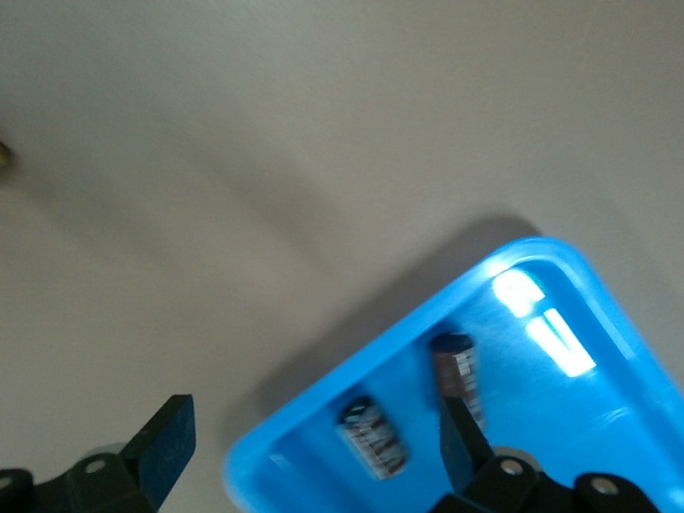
Tell me how far it is between the tray at (x=600, y=428) and the spot at pixel (x=333, y=496). Measure in centimeters. Return JSON. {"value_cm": 19.5}
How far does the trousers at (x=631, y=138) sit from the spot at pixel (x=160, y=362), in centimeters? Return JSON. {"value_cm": null}
Find the tape. Give the pixel, then the depth in centimeters. Return JSON. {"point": null, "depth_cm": null}
